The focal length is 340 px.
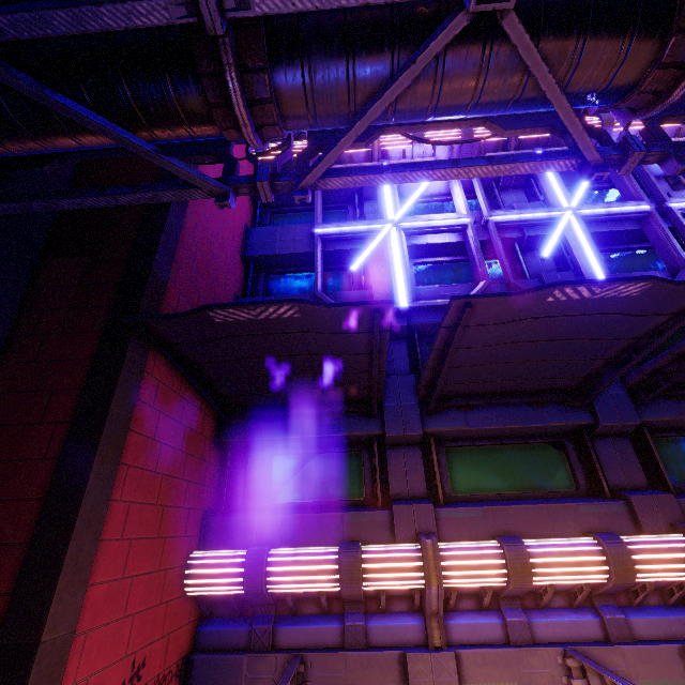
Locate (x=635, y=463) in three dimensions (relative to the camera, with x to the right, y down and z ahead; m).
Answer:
(6.84, 2.84, 8.01)

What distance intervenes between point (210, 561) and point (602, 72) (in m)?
9.67

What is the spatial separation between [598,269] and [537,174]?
4.27 m

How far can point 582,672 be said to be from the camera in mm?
6090

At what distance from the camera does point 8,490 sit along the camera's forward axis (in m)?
4.48

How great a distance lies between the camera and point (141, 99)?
3924 millimetres

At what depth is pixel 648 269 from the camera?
10.9 m

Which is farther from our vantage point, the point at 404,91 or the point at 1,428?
the point at 1,428

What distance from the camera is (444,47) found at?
3.32 metres

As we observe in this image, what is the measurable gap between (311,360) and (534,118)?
209 inches

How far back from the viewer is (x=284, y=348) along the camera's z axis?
6.22m

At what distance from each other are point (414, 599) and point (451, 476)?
8.99ft

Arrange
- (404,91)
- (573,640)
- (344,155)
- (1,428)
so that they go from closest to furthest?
1. (404,91)
2. (1,428)
3. (573,640)
4. (344,155)

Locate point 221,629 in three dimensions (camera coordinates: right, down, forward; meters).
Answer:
(-2.46, 5.81, 6.93)

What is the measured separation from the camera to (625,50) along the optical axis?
3.68m

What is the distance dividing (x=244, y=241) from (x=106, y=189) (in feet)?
22.2

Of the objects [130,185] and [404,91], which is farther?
[130,185]

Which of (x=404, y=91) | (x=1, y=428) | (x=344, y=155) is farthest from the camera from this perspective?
(x=344, y=155)

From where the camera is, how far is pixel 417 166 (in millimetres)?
4711

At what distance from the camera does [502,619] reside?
266 inches

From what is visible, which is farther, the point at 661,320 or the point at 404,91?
the point at 661,320

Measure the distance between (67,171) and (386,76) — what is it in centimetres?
745

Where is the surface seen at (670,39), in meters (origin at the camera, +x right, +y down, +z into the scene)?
(3.43, -3.17, 3.58)
